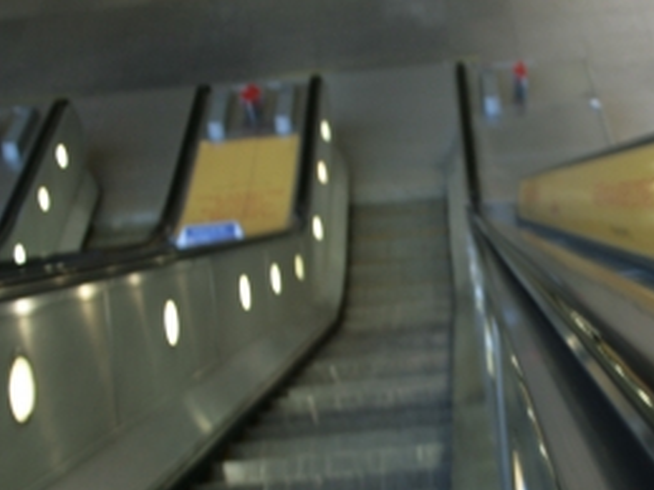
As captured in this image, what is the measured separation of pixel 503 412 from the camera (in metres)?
2.34

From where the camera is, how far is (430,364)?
234 inches

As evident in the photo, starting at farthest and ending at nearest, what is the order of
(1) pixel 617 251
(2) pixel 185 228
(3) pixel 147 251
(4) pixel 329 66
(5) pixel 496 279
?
(4) pixel 329 66 > (2) pixel 185 228 > (3) pixel 147 251 > (1) pixel 617 251 > (5) pixel 496 279

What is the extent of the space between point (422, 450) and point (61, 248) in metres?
5.15

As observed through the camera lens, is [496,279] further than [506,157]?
No

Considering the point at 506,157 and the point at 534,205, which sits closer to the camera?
the point at 534,205

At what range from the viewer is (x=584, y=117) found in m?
8.70

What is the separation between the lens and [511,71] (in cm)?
921

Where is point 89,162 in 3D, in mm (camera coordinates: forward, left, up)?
(9666, 1901, 648)

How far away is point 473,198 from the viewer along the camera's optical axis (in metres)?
7.09

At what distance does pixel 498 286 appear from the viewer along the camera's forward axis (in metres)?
3.08

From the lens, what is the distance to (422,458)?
13.0 ft

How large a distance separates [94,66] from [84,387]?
8.38 meters

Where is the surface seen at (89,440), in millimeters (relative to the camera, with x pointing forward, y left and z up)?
(3285, 669, -565)

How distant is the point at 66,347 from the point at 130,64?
330 inches

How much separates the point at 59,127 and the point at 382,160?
8.27ft

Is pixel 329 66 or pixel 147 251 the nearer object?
pixel 147 251

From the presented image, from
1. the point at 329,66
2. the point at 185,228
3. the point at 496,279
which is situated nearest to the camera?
the point at 496,279

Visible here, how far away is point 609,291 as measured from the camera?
80.0 inches

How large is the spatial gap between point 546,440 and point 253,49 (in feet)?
33.7

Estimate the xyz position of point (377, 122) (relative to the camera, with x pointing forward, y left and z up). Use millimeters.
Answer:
(9931, -460, 1067)

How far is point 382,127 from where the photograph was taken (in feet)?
32.3

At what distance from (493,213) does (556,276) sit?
4.72 meters
